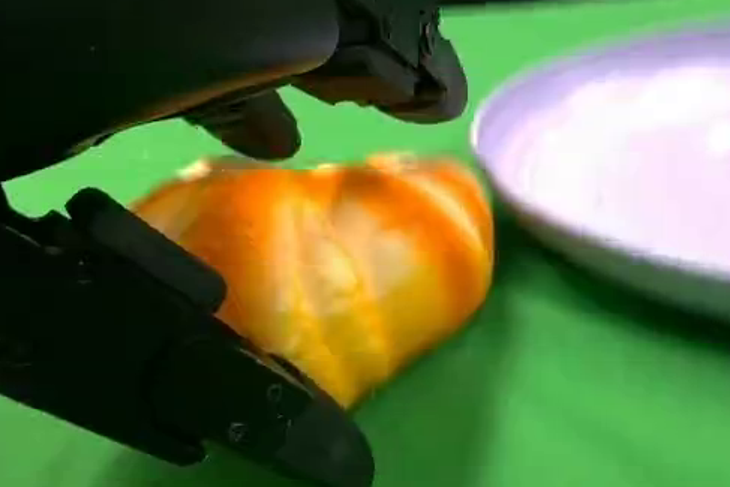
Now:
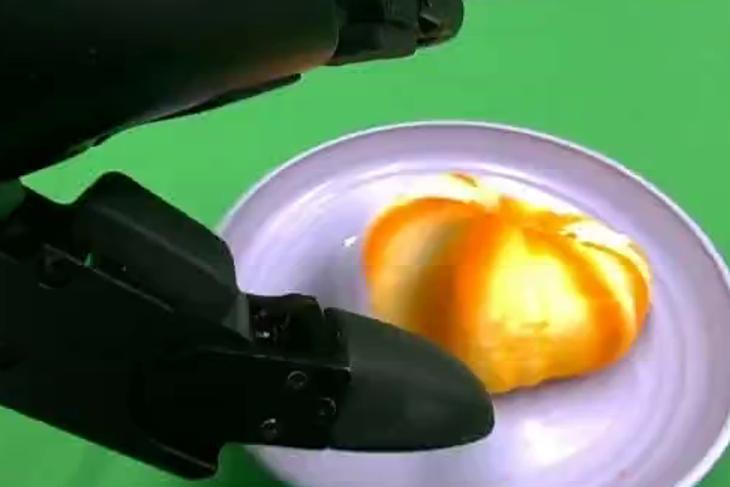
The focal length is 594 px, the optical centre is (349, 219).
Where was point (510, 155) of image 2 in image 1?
out of view
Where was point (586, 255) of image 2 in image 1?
out of view
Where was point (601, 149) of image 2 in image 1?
out of view
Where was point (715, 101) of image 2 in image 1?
out of view
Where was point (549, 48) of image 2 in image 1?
out of view
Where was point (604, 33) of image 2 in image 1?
out of view
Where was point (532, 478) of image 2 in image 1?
out of view
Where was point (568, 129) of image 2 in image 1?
out of view
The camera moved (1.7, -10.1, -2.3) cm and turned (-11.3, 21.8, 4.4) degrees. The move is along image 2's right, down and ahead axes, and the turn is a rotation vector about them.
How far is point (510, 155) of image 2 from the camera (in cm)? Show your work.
In image 1: out of view, so can't triangulate
Depth by eye: about 29.4 cm
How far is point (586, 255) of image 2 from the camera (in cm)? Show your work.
In image 1: out of view, so can't triangulate
Depth by eye: about 21.2 cm
